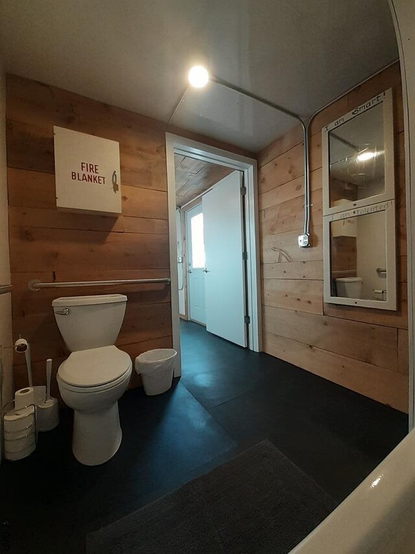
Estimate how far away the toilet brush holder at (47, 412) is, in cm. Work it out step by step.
Opposite edges: (48, 398), (49, 431)
Actual size across the line of sight ~ 19.8 cm
Size in pixels = sqrt((49 - 48)**2 + (431 - 398)**2) = 33 px
Focal length ~ 220 px
Depth = focal length * actual size / size in pixels = 220 * 19.8 / 33 = 132.0 cm
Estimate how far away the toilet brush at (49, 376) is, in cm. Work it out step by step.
Opposite edges: (49, 358), (49, 399)
Actual size across the line of sight ~ 26.0 cm
Size in pixels = 399 - 358 = 41 px
Depth = focal length * actual size / size in pixels = 220 * 26.0 / 41 = 139.5 cm
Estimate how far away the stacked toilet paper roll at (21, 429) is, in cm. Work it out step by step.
Opposite edges: (19, 409), (19, 460)
Actual size across the line of sight ~ 26.2 cm
Size in pixels = 460 - 409 = 51 px
Depth = focal length * actual size / size in pixels = 220 * 26.2 / 51 = 113.0 cm
